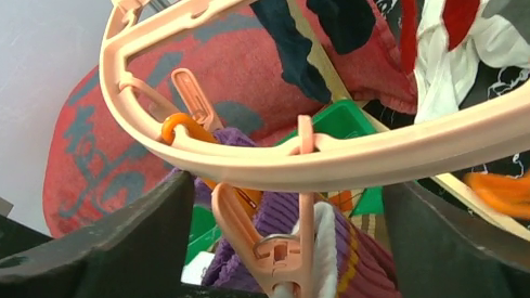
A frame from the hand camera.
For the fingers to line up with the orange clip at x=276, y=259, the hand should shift 0.3 centimetres left.
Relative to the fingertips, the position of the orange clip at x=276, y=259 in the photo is lower.
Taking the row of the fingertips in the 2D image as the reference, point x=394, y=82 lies above it.
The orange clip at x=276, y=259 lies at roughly 14.6 centimetres from the camera.
